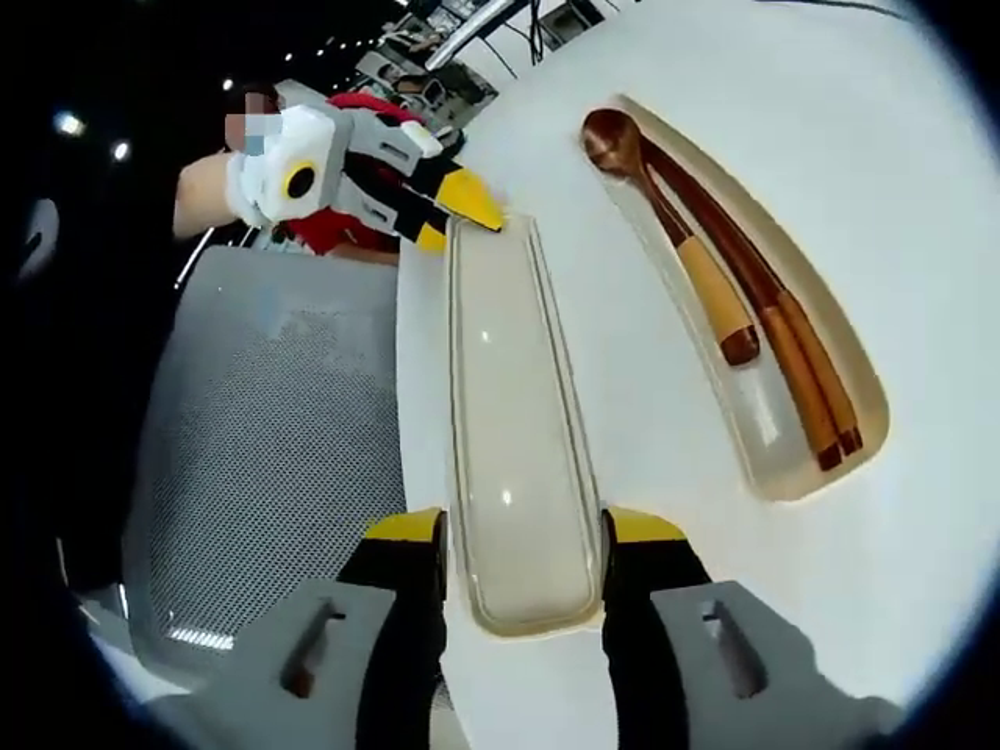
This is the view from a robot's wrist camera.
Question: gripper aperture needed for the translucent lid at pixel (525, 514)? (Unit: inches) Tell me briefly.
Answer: Around 2.1 inches, I'd say.

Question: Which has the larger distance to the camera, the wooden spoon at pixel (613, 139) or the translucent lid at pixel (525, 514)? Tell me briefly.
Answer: The wooden spoon, by depth.

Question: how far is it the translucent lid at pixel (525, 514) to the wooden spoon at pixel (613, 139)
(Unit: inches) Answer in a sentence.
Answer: It comes to 8.1 inches.

